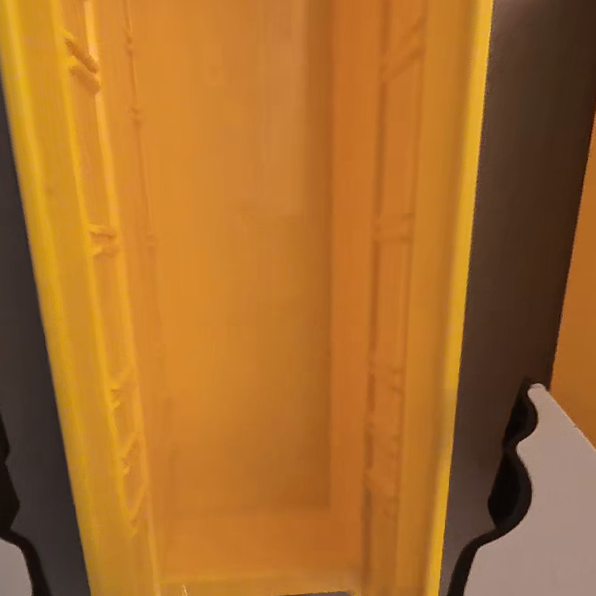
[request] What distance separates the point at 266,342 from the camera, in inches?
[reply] 9.4
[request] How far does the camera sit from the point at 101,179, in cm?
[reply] 16.7
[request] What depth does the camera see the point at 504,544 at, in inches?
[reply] 2.9
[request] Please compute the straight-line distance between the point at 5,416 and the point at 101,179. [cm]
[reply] 15.3
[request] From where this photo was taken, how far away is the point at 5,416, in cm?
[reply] 24.6
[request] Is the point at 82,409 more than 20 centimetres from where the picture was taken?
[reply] No.
